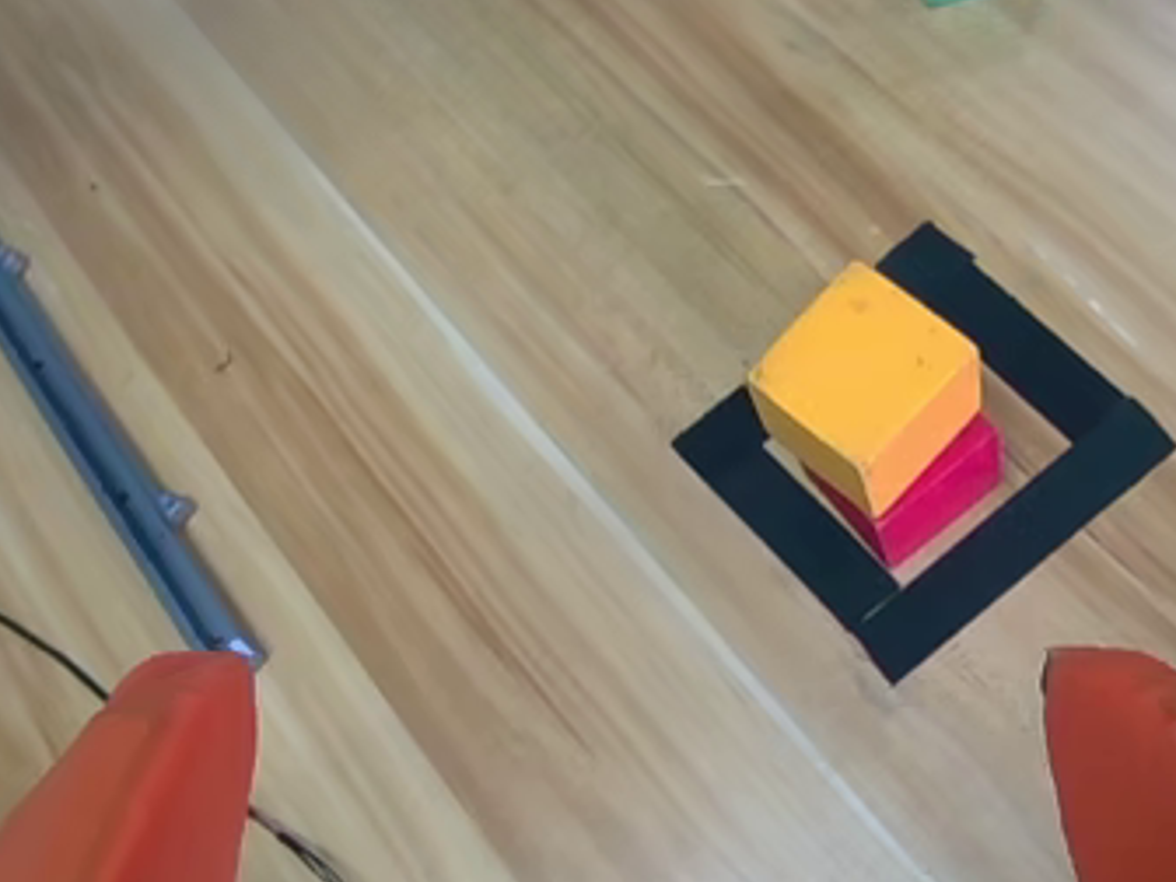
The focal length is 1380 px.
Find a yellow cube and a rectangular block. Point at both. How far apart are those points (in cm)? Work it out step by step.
Yellow cube: pixel (866, 386), depth ~ 32.4 cm
Rectangular block: pixel (960, 481), depth ~ 36.3 cm
Difference in the image plane ~ 3.7 cm
Depth difference = 36.3 - 32.4 = 3.9 cm
Straight-line distance = sqrt(difference in the image plane**2 + depth difference**2) = sqrt(3.7**2 + 3.9**2) = 5.4 cm
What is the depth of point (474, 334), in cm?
45.3
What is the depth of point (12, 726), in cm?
46.7
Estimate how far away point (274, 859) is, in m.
0.425
